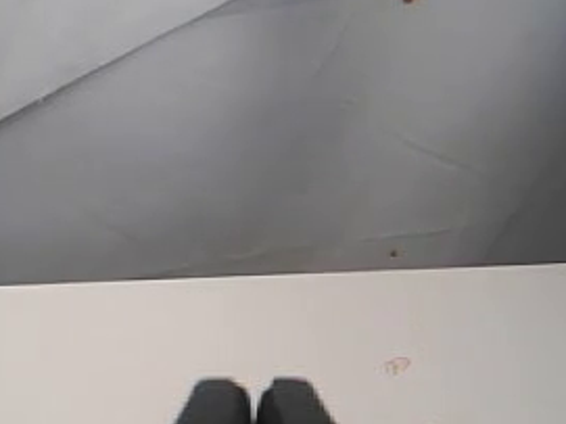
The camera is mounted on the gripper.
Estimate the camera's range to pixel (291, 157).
98.3 centimeters.

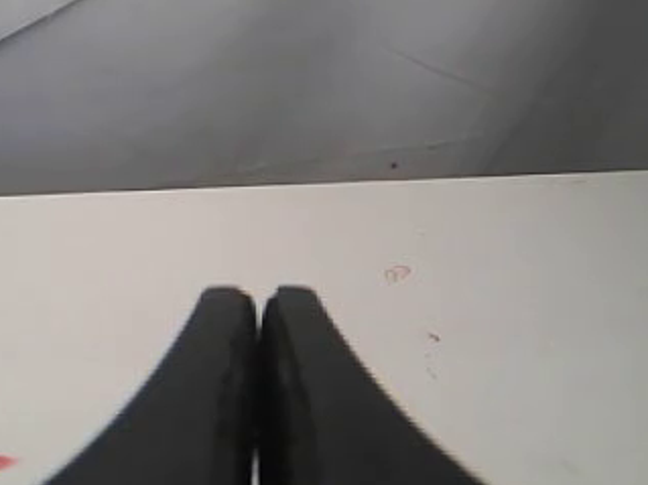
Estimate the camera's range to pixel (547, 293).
58.2 centimeters.

